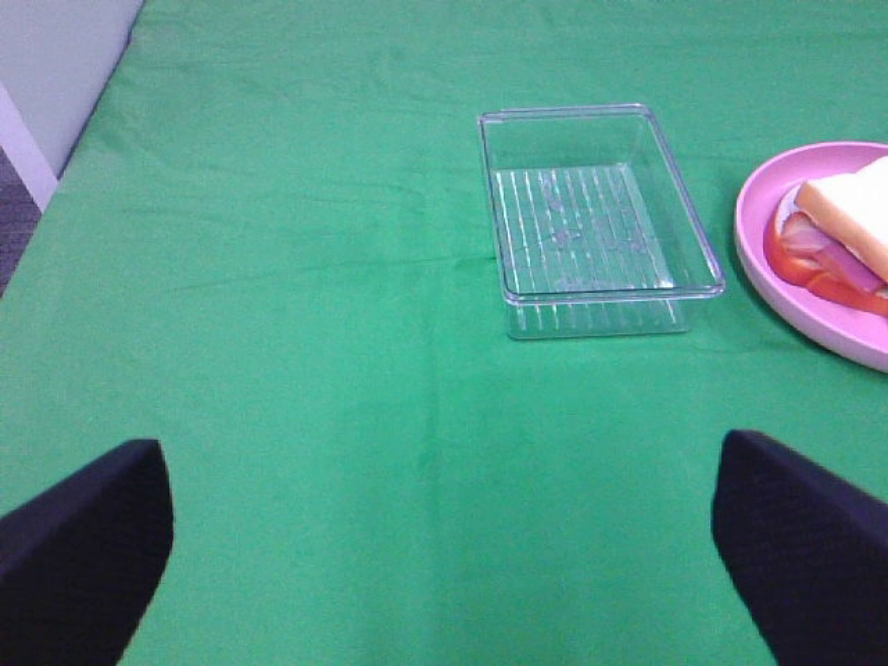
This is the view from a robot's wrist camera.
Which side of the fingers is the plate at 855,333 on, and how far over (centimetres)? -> Right by 26.7cm
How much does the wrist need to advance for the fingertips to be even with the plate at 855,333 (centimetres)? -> 29.8cm
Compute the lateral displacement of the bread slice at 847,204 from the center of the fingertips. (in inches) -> Right by 10.2in
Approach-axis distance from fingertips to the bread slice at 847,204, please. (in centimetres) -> 32.1cm
